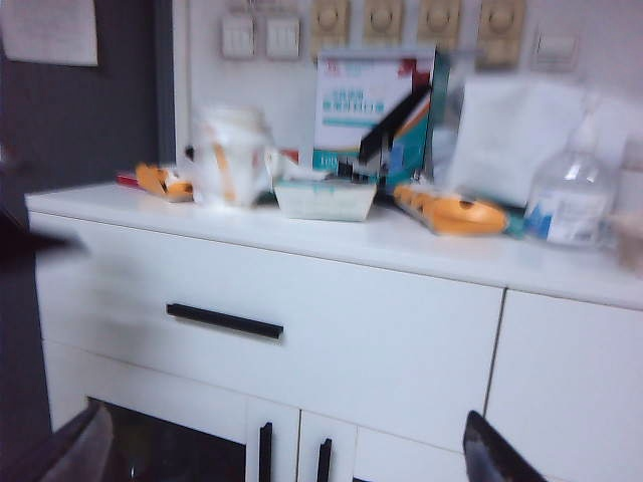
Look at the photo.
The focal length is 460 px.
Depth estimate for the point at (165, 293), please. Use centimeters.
56.7 cm
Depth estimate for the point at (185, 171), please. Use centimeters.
60.2 cm
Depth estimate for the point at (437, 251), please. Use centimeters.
46.6 cm
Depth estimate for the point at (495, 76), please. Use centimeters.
103.5 cm
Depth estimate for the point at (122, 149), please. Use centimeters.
125.6 cm
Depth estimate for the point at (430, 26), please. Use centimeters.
103.5 cm
